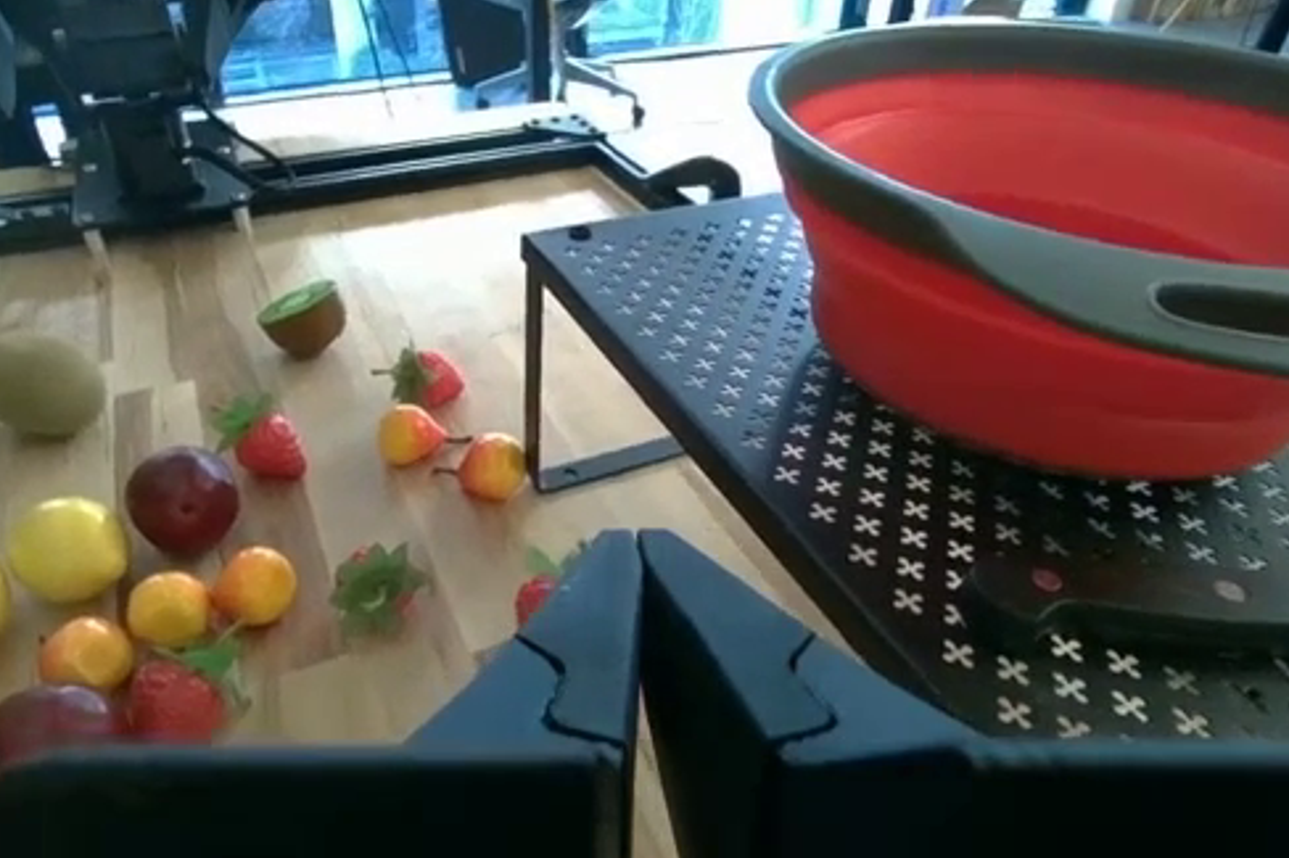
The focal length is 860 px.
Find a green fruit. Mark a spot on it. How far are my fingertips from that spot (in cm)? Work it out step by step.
Where the fingertips would meet: at (651, 559), depth ≈ 10.9 cm
Green fruit: at (35, 381), depth ≈ 43.8 cm
Forward = object depth - fingertip depth = 43.8 - 10.9 = 32.9 cm
Right of the fingertips ≈ -28.4 cm
Down from the fingertips ≈ -3.5 cm
Straight-line distance = √(forward² + right² + down²) = √(32.9² + (-28.4)² + (-3.5)²) = 43.6 cm
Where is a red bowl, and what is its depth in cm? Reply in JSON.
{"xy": [1158, 175], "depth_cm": 29.6}
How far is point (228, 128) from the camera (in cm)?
72.1
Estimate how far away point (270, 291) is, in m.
0.586
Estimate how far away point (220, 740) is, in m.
0.314
